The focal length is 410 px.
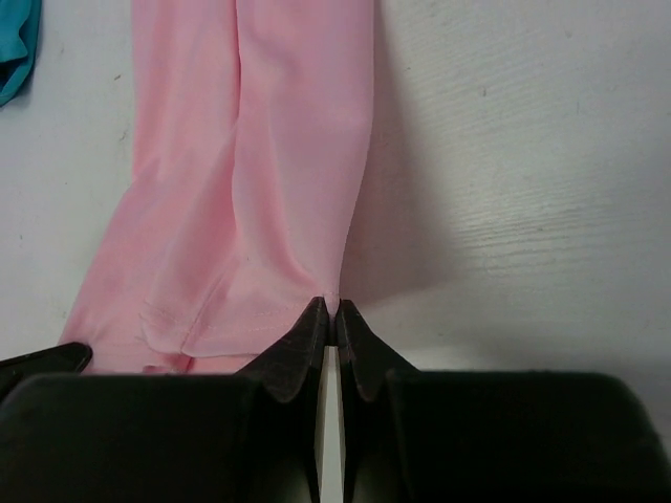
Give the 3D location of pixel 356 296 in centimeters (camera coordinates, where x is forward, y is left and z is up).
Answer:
(21.8, -1.2, -2.4)

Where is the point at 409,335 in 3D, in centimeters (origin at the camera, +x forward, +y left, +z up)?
(20.1, -3.7, -4.2)

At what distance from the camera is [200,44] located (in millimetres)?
282

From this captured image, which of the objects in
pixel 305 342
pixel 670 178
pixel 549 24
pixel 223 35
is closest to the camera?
pixel 305 342

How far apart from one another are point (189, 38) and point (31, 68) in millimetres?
309

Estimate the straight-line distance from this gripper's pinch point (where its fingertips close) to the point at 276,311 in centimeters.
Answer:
7.0

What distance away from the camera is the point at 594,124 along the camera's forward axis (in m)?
0.162

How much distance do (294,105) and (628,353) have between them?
188 mm

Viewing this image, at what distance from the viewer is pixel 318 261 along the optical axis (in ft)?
0.644

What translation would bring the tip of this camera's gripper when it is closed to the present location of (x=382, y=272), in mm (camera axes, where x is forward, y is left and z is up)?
(62, -28, 7)

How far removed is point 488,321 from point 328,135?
0.383 feet

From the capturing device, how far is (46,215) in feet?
1.409

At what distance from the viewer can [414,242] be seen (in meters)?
0.202

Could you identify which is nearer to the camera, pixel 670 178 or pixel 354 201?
pixel 670 178

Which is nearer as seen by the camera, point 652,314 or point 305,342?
point 305,342

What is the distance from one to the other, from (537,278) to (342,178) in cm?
9.8

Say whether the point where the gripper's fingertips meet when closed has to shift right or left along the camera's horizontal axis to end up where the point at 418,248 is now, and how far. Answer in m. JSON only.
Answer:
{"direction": "right", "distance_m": 0.044}

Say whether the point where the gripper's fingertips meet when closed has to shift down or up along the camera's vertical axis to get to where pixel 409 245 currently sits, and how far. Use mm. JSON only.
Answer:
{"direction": "up", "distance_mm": 21}

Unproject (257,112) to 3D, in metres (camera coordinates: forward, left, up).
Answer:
(0.237, 0.044, 0.079)

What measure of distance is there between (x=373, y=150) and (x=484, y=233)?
7.3 cm

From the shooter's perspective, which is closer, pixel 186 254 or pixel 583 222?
pixel 583 222

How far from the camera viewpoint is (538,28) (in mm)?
175

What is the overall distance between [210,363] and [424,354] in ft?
0.387

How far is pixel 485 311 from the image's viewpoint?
0.182 metres

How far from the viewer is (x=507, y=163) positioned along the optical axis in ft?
0.590

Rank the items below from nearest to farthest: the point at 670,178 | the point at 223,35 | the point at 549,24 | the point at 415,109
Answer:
the point at 670,178, the point at 549,24, the point at 415,109, the point at 223,35

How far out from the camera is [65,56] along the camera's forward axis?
0.425 m
